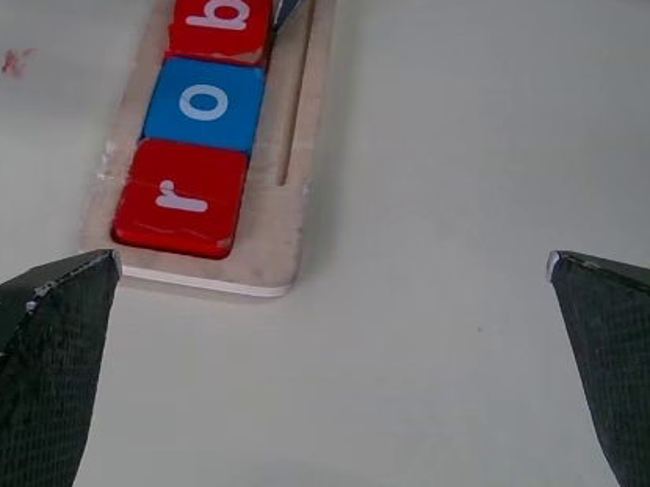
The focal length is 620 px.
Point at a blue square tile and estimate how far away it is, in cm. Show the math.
Location: (205, 102)
Edges: (154, 94), (259, 111)
Size in pixels = √((259 − 154)² + (111 − 94)²) = 106 px
Real size ≈ 3.1 cm
Distance = focal length × real size / size in pixels = 620 × 3.1 / 106 = 18.1 cm
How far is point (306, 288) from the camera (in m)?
0.165
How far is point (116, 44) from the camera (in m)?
0.197
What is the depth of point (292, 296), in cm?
16.3
